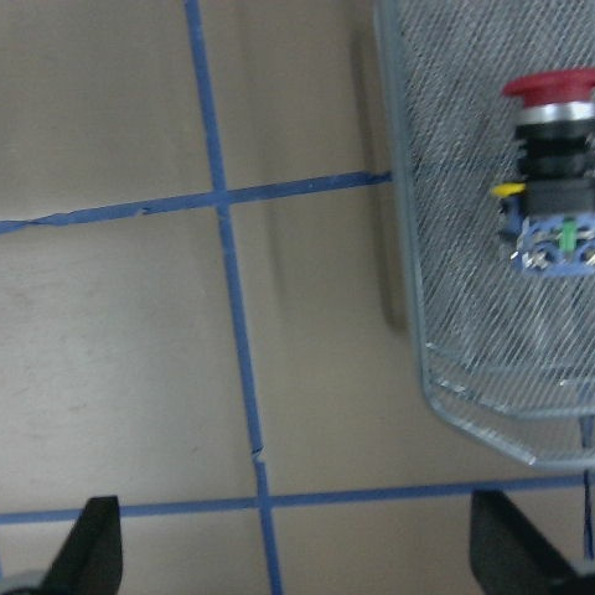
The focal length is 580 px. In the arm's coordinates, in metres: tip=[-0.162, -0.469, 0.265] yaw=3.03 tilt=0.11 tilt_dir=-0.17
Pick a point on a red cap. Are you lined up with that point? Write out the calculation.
Red cap: at (557, 86)
Spot straight below the gripper: (308, 336)
Error right in the image ~ 0.116 m
Error up in the image ~ 0.140 m
Image right, in the arm's axes = (cos(yaw), sin(yaw)) = (cos(3.03), sin(3.03)) = (-0.994, 0.111)
Image up, in the arm's axes = (-sin(yaw), cos(yaw)) = (-0.111, -0.994)
Move = error right * image right + error up * image up = 0.116 * (-0.994, 0.111) + 0.140 * (-0.111, -0.994) = (-0.131, -0.126) m
Goal = tip + move = (-0.162, -0.469) + (-0.131, -0.126) = (-0.293, -0.595) m
Distance to move = sqrt((-0.131)**2 + (-0.126)**2) = 0.182 m
Lined up (within 0.02 m)? 0.182 >= 0.02, so no
